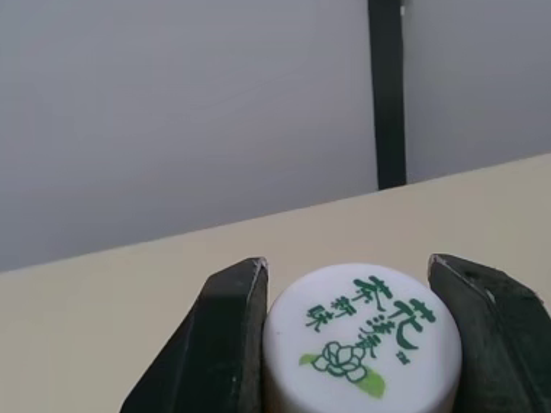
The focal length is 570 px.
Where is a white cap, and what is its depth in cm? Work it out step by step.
Pixel: (361, 341)
Endpoints: (266, 376), (458, 376)
Span in pixels = 458 - 266 = 192 px
Physical span: about 2.6 cm
Distance from the camera = focal length * physical span / span in pixels = 570 * 2.6 / 192 = 7.7 cm
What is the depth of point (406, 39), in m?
0.73
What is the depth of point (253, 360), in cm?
7.3
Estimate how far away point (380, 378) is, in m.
0.07
